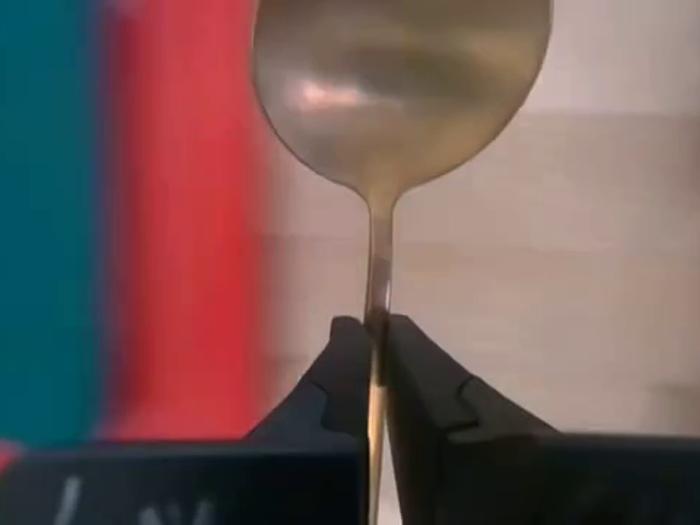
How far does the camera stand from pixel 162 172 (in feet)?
0.623

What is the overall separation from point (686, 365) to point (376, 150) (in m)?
0.161

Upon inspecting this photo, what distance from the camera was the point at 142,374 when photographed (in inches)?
8.21

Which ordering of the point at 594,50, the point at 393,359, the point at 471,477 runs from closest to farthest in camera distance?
1. the point at 471,477
2. the point at 393,359
3. the point at 594,50

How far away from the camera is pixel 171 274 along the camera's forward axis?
19.9cm

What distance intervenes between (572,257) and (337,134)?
0.121m

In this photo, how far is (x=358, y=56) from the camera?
0.092m

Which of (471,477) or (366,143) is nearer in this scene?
(471,477)

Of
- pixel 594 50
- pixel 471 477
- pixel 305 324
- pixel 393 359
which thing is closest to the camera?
pixel 471 477

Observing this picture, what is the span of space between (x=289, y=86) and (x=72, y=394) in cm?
19.2

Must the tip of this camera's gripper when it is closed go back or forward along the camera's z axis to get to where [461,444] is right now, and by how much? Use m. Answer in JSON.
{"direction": "back", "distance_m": 0.052}

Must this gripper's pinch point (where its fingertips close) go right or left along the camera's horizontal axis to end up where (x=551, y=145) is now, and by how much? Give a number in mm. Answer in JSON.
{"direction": "right", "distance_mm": 66}

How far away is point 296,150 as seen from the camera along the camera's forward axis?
9.9 centimetres

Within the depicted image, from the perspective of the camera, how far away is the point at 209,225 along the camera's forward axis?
194 millimetres

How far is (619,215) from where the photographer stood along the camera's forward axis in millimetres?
174

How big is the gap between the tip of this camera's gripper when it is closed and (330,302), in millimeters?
89

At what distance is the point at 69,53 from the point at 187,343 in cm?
12.8

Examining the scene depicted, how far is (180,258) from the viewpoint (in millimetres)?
197

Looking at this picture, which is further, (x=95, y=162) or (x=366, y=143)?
(x=95, y=162)

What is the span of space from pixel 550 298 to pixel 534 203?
3.7 cm

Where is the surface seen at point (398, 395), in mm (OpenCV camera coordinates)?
(8, 23, 83)

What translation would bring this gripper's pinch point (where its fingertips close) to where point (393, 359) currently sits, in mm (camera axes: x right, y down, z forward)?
(1, -1, -24)

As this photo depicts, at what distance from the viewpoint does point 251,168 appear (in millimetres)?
188

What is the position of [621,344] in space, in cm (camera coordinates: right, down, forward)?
(10.4, 3.2, 18.5)

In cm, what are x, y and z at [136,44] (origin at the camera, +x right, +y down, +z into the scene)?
(-8.3, -8.5, 18.0)

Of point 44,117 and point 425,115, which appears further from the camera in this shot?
point 44,117

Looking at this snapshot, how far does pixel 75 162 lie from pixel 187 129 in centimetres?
5.2
